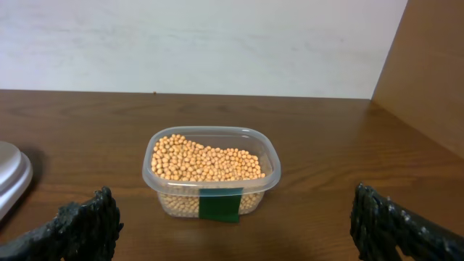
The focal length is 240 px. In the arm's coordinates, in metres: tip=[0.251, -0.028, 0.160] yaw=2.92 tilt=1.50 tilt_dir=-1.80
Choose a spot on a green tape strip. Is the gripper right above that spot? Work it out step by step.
Green tape strip: pixel (218, 206)
Where the gripper would land: below the picture
Offset right in the picture ≈ -0.005 m
Offset up in the picture ≈ 0.126 m
Picture right, in the arm's axes = (cos(yaw), sin(yaw)) = (cos(2.92), sin(2.92)) = (-0.976, 0.220)
Picture up, in the arm's axes = (-sin(yaw), cos(yaw)) = (-0.220, -0.976)
Move = offset right × picture right + offset up × picture up = -0.005 × (-0.976, 0.220) + 0.126 × (-0.220, -0.976) = (-0.023, -0.124) m
Target = tip + move = (0.251, -0.028) + (-0.023, -0.124) = (0.228, -0.152) m
Length of the move = √((-0.023)² + (-0.124)²) = 0.126 m
Lined up (within 0.02 m)? 0.126 ≥ 0.02, so no
